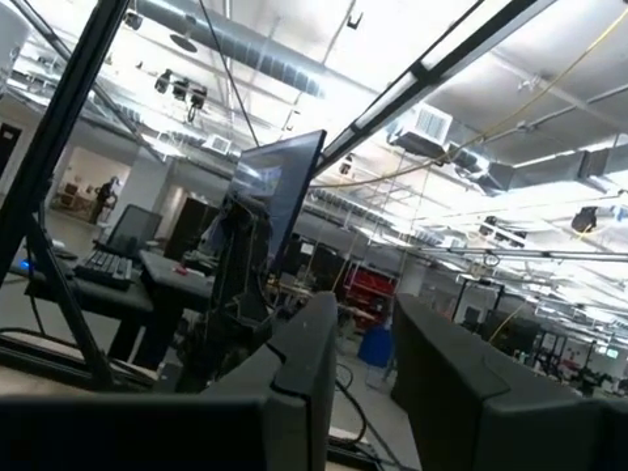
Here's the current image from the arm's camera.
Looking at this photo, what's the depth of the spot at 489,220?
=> 18 feet
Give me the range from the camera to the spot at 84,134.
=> 17 feet
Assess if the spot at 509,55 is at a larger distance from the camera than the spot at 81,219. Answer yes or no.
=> no
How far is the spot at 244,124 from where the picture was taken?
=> 18 feet
